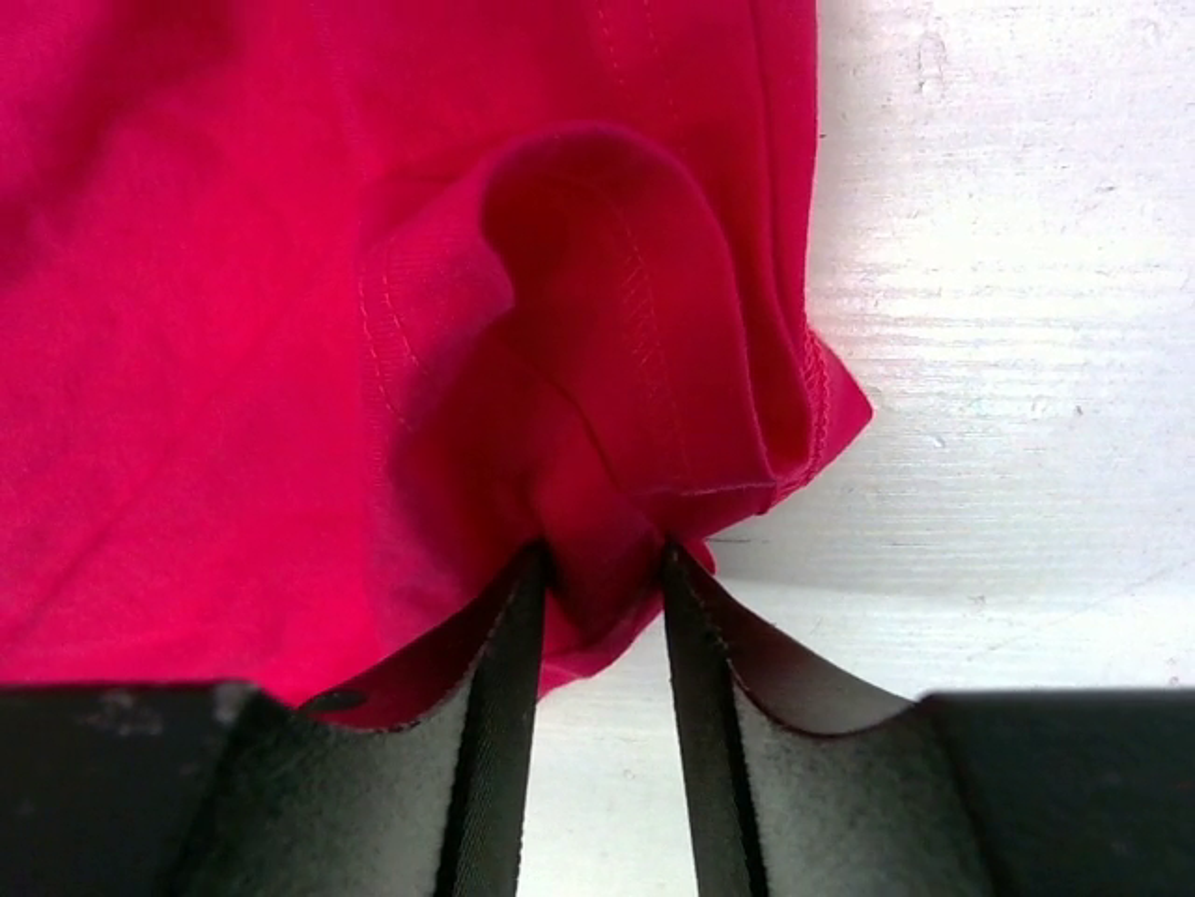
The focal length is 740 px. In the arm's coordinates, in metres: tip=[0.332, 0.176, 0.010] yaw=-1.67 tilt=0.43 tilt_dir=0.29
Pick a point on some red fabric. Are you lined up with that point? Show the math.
Red fabric: at (387, 290)
Where the gripper would land: (605, 548)
Gap right in the picture: about -0.035 m
Gap up in the picture: about 0.054 m
Picture right, in the arm's axes = (cos(yaw), sin(yaw)) = (cos(-1.67), sin(-1.67)) = (-0.099, -0.995)
Picture up, in the arm's axes = (-sin(yaw), cos(yaw)) = (0.995, -0.099)
Move = gap right * picture right + gap up * picture up = -0.035 * (-0.099, -0.995) + 0.054 * (0.995, -0.099) = (0.057, 0.029) m
Target = tip + move = (0.332, 0.176) + (0.057, 0.029) = (0.389, 0.205) m
Length of the move = sqrt(0.057^2 + 0.029^2) = 0.064 m
Lined up (within 0.02 m)? 0.064 >= 0.02, so no
